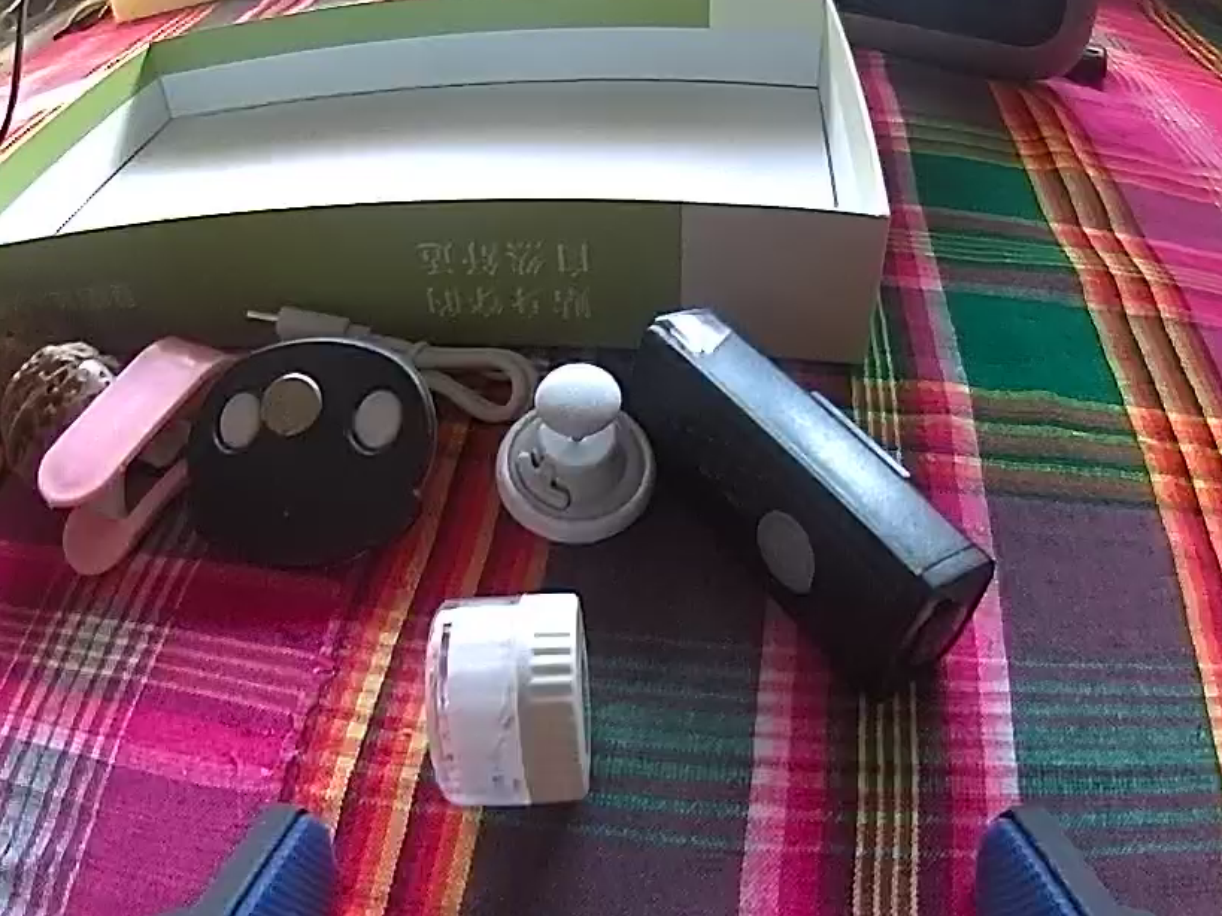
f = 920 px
Q: one word, left or right: which side of the white ribbed cap seen at (x=508, y=664) is the pink clip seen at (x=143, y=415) on in the picture?
A: Left
Q: With the pink clip as the fixed target, is the white ribbed cap seen at (x=508, y=664) moved down or up in the image?
A: Up
Q: Can you tell me if the white ribbed cap seen at (x=508, y=664) is narrow enough for a gripper that opens to 40 mm? Yes or no?
A: Yes
